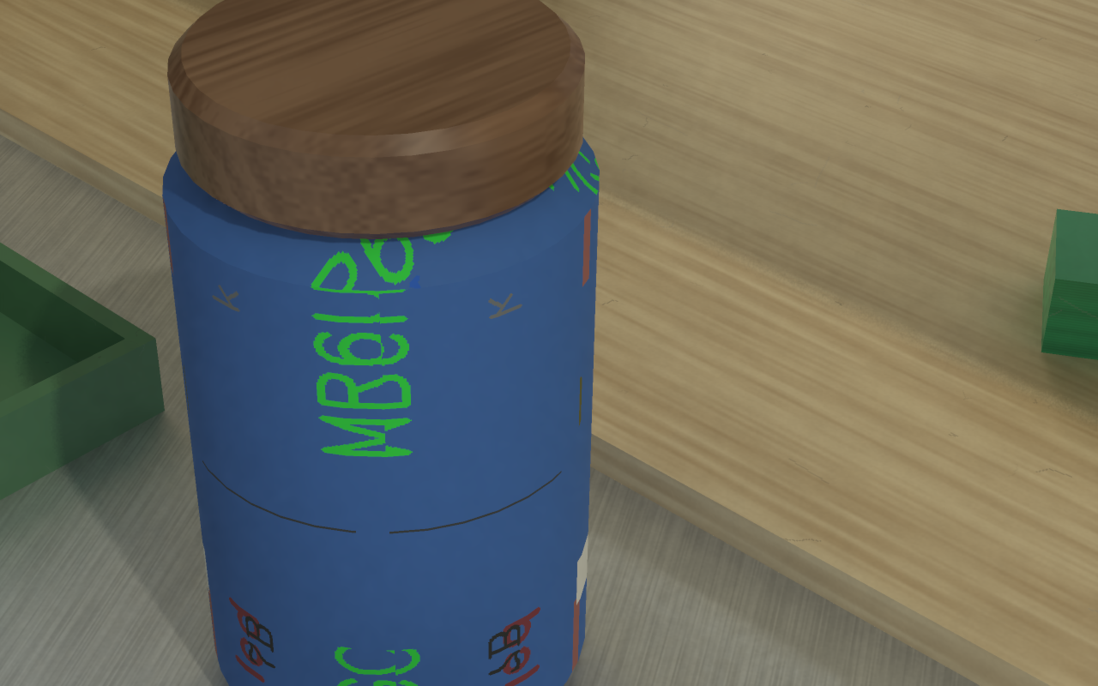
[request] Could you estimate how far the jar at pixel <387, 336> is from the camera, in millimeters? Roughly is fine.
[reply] 250
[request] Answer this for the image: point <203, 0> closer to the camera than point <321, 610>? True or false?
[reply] False.
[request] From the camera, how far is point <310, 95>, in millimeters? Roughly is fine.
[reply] 247
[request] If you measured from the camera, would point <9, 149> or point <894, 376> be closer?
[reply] point <894, 376>
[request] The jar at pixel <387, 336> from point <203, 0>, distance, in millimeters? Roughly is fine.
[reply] 289
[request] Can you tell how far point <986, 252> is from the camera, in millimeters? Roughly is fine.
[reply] 414
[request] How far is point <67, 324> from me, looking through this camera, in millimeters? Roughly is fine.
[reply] 380
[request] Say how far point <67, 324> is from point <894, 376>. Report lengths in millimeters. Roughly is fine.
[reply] 163
